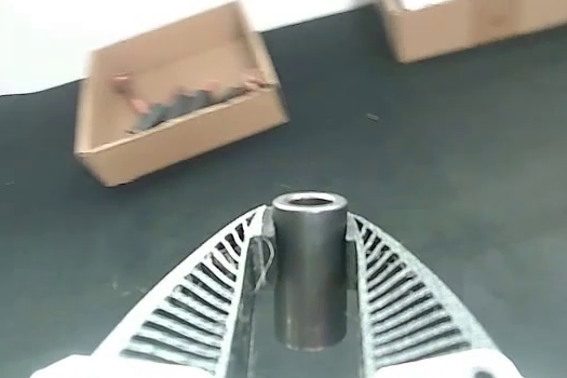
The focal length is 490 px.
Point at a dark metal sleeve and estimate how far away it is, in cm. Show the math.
Position in the image: (309, 270)
Opposite edges: (309, 191), (309, 350)
Apparent size = 350 - 191 = 159 px
Real size ≈ 4.0 cm
Distance from the camera = focal length * real size / apparent size = 490 * 4.0 / 159 = 12.3 cm
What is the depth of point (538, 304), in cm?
26.7
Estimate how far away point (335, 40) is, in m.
0.481
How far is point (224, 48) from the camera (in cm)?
51.0
